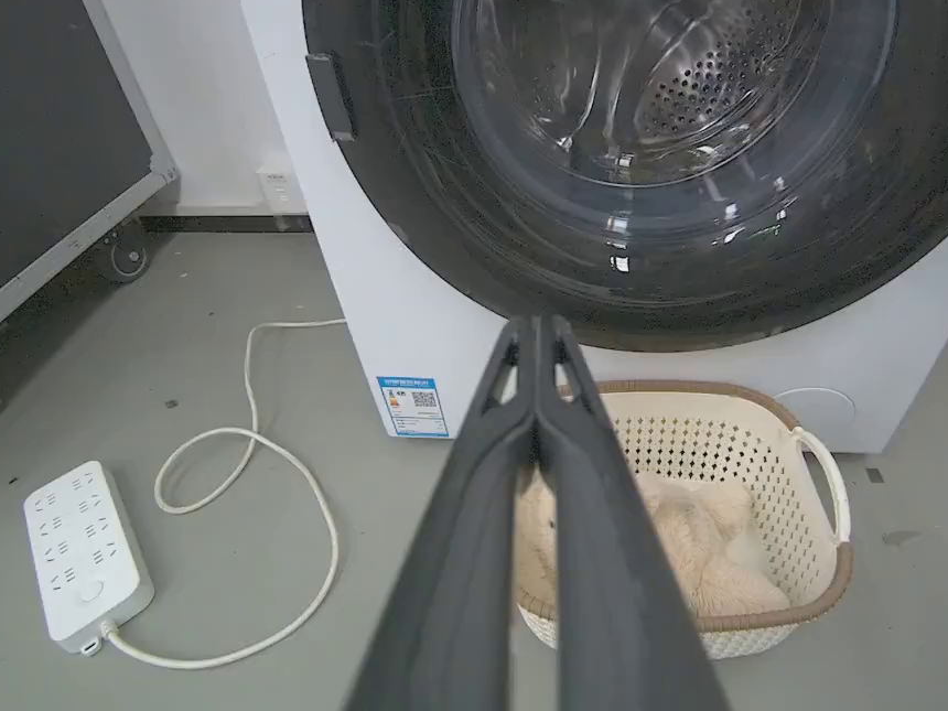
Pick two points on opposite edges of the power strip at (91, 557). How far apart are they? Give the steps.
Physical span ≈ 11.1 cm
Edges: (37, 578), (136, 541)
Span in pixels = sqrt((136 - 37)^2 + (578 - 541)^2) = 106 px
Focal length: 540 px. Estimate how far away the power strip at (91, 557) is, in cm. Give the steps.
Depth = focal length * physical span / span in pixels = 540 * 11.1 / 106 = 56.5 cm
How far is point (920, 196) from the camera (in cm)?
38.1
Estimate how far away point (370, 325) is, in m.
0.570
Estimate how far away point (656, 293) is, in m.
0.463
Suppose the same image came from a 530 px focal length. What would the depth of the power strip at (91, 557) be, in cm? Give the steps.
Depth = focal length * physical span / span in pixels = 530 * 11.1 / 106 = 55.5 cm
